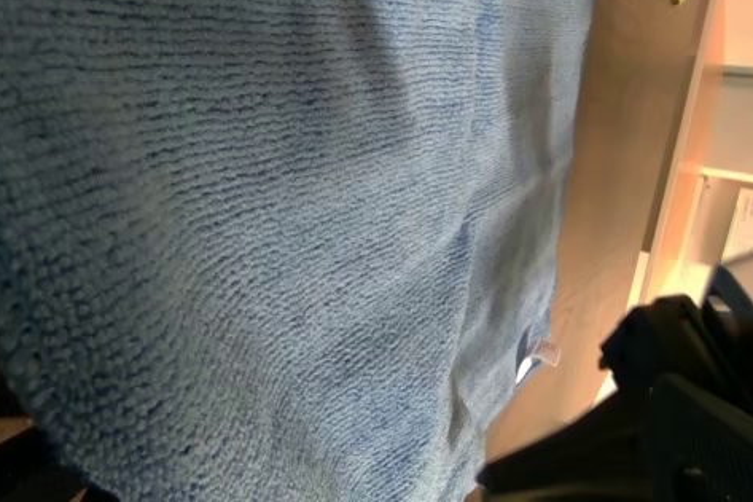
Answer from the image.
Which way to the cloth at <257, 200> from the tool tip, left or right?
Left

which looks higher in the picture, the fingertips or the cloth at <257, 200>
The cloth at <257, 200>

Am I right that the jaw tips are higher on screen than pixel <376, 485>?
Yes

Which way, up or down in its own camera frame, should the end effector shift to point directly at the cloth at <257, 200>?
Up

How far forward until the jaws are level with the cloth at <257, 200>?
25 millimeters

